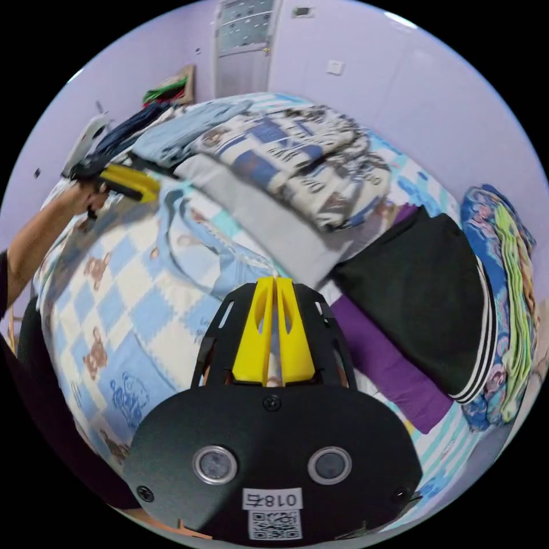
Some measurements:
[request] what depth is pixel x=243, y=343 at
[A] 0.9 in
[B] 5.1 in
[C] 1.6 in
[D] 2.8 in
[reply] D
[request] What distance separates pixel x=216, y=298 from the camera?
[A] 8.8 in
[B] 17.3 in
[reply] A
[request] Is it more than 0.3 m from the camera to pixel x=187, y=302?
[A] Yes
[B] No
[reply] B
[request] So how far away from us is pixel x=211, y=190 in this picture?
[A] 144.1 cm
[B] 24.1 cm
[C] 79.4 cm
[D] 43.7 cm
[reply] B
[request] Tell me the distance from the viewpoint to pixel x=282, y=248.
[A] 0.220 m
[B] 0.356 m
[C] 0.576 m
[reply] A
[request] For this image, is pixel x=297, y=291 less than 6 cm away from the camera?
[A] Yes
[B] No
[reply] B
